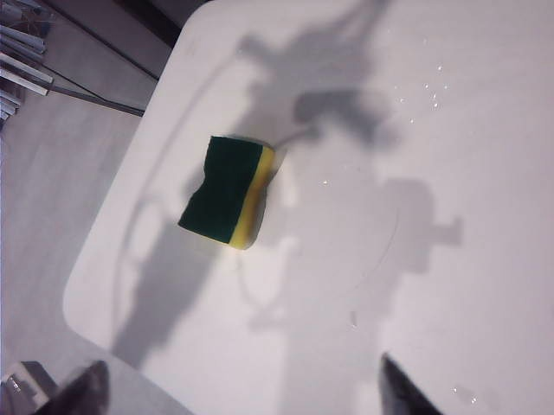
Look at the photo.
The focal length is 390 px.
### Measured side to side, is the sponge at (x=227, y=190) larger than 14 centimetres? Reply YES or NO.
NO

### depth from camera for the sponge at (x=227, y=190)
approx. 38.8 centimetres

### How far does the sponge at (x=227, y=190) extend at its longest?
approx. 10.6 centimetres

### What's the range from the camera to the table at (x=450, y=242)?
approx. 29.0 centimetres

